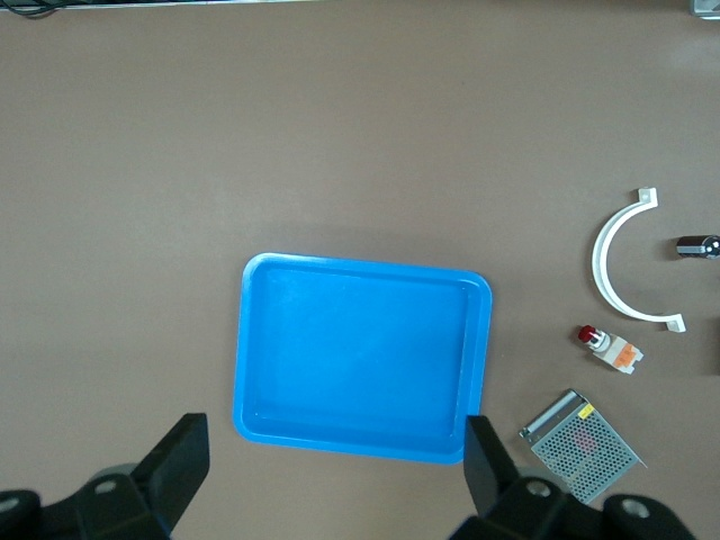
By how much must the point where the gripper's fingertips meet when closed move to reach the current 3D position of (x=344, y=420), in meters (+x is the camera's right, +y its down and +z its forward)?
(-0.016, 0.144, 0.453)

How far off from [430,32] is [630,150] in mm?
315

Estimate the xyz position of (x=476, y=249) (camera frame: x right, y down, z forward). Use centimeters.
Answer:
(15.5, -3.5, 60.0)

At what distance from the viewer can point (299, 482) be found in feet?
2.052

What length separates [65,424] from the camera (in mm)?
628

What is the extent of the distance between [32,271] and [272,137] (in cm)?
39.4

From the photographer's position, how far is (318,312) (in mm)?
609

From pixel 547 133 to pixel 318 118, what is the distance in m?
0.311

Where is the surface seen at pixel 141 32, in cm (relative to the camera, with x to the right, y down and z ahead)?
(-30.5, -33.3, 59.2)

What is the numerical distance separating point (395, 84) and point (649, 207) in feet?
1.224

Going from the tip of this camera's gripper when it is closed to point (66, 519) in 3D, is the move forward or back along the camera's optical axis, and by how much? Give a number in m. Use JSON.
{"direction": "back", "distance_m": 0.064}

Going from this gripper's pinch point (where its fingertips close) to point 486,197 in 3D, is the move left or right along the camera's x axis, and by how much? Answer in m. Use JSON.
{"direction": "right", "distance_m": 0.178}

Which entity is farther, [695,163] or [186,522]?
[186,522]

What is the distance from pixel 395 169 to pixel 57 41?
497 millimetres

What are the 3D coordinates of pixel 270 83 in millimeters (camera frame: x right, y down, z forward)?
(-127, -261, 592)

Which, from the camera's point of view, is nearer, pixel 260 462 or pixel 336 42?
pixel 336 42

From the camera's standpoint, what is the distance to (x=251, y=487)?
628 mm

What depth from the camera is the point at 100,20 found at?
0.592 meters

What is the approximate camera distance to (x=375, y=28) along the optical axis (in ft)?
1.918

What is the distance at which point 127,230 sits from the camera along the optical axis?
0.609 metres

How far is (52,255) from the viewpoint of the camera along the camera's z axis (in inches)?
24.14

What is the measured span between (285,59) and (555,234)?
0.440 metres

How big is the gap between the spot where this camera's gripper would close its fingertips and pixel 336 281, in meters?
0.445

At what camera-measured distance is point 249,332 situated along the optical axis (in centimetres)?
59.0
